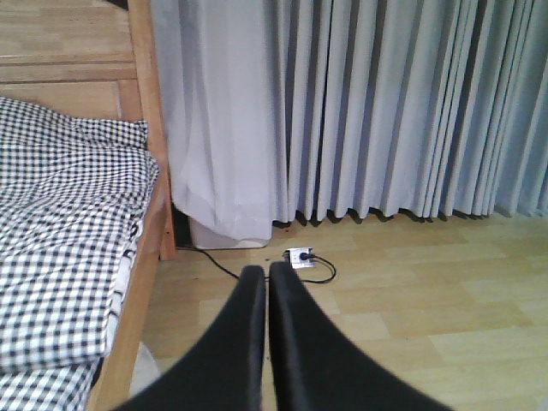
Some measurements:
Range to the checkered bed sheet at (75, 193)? Maybe 1093 mm.
